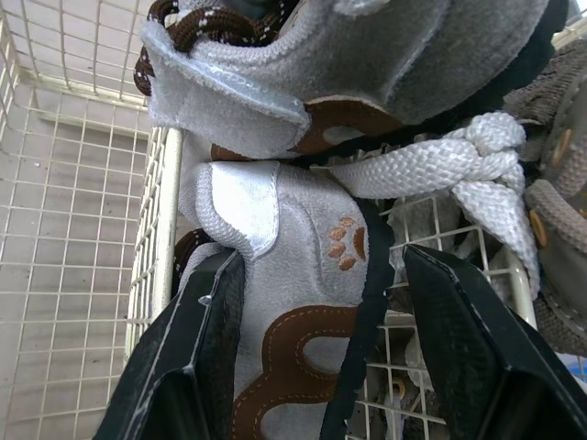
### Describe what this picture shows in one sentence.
A black two-fingered gripper reaches toward a grey fabric item with brown patches and a paw print, among similar items with thick cords in a white wire basket.

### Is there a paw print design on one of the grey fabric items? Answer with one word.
Yes

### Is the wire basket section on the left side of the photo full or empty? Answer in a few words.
It looks empty

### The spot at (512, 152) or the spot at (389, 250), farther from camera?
spot at (389, 250)

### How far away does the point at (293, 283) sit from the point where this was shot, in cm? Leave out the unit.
10.4

